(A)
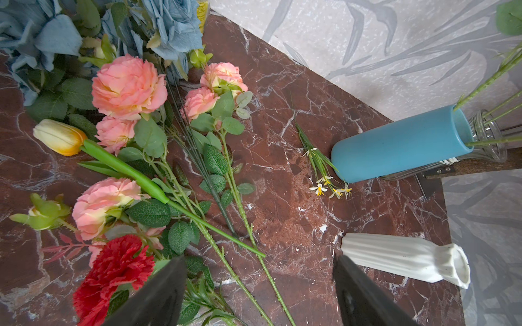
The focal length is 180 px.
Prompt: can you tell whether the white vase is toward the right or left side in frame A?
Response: Right

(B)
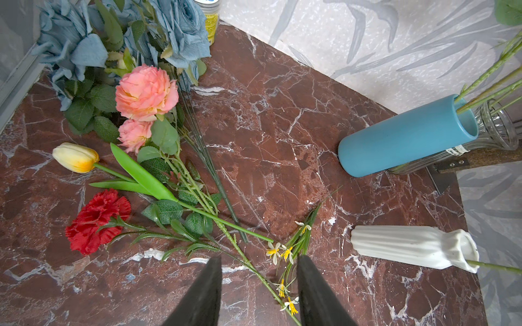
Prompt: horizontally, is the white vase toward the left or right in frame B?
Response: Right

